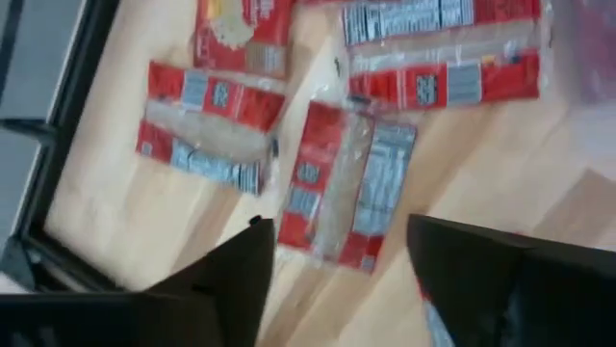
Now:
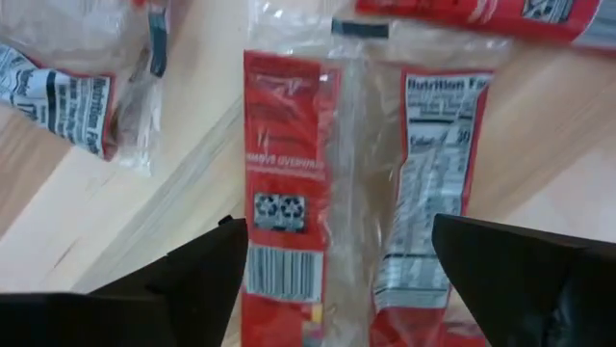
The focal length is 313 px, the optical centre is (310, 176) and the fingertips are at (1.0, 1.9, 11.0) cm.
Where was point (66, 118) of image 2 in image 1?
[244, 182]
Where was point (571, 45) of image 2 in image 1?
[447, 108]
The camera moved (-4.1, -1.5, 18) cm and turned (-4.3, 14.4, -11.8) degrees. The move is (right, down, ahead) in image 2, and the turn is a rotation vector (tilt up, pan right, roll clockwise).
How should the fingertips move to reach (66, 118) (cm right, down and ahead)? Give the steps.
Match in image 1: (244, 182)
Lens distortion: small
Corrected for the turn = (244, 182) rotated by (4.3, -14.4, 11.8) degrees = (158, 134)
Shift in x = 158 - 66 = 92 px
Pixels from centre = 158 - 310 = -152 px
Depth = (focal length * move right - pixels from centre * move ahead) / shift = (313 * (-4.1) - (-152) * 18) / 92 = (-1283.3 - (-2736)) / 92 = 1452.7 / 92 = 15.8 cm
Right of the camera: about -12.5 cm
Down from the camera: about -3.0 cm
From the fingertips = (right, down, depth) - fingertips = (-12.5, -3.0, 15.8) - (1.0, 1.9, 11.0) = (-13.5, -4.9, 4.8) cm
If I closed now, would that point be between the fingertips? no
